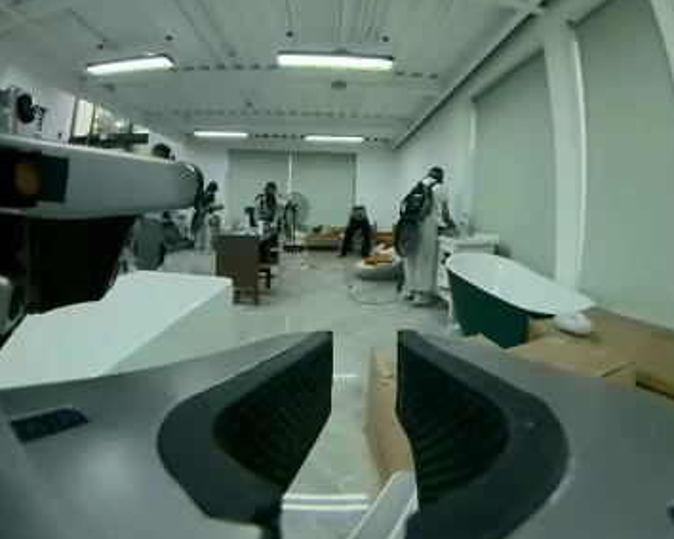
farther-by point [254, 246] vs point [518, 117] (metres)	0.82
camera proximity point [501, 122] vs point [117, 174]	point [117, 174]
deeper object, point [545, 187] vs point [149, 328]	point [545, 187]
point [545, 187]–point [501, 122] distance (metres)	1.01
